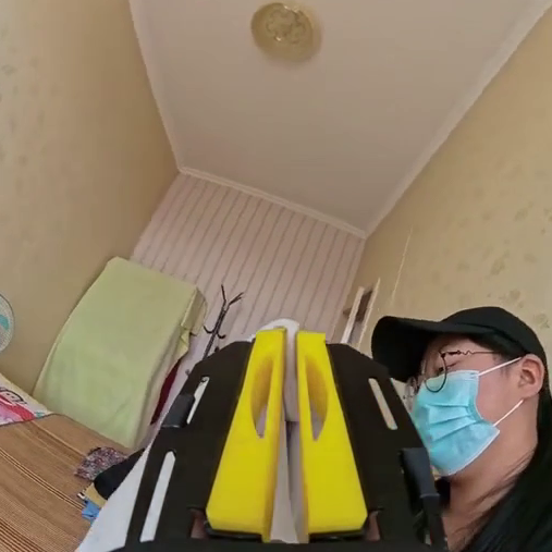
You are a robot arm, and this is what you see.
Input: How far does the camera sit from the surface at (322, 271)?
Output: 398 centimetres
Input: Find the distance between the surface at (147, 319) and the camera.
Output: 312 centimetres
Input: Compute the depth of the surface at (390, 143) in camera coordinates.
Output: 282 centimetres
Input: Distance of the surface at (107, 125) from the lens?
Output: 271 centimetres
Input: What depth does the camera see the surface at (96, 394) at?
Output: 265 centimetres
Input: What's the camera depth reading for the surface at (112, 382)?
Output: 274 centimetres
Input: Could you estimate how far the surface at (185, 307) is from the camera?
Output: 328 centimetres
